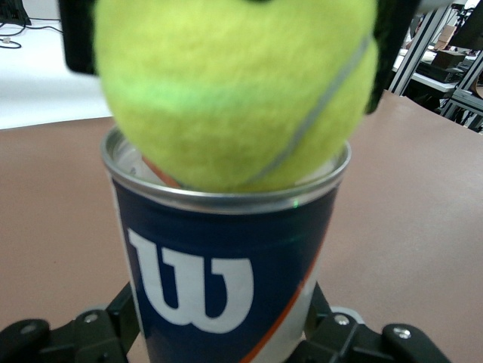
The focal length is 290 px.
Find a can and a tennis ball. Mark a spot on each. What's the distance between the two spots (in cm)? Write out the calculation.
Can: at (223, 265), depth ≈ 8.3 cm
Tennis ball: at (237, 94), depth ≈ 6.2 cm
Offset across the image ≈ 4.2 cm
Depth offset = 8.3 - 6.2 = 2.1 cm
Total distance = √(offset across the image² + depth offset²) = √(4.2² + 2.1²) = 4.7 cm
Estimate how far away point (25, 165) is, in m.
0.355
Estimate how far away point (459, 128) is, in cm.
84.6
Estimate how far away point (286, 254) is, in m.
0.085
